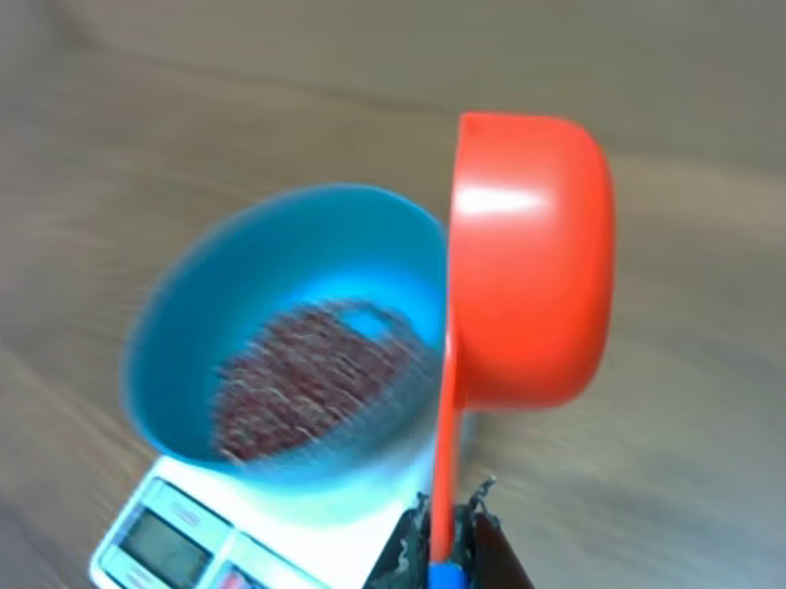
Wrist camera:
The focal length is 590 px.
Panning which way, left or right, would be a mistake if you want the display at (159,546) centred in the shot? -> right
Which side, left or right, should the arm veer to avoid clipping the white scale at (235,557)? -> right
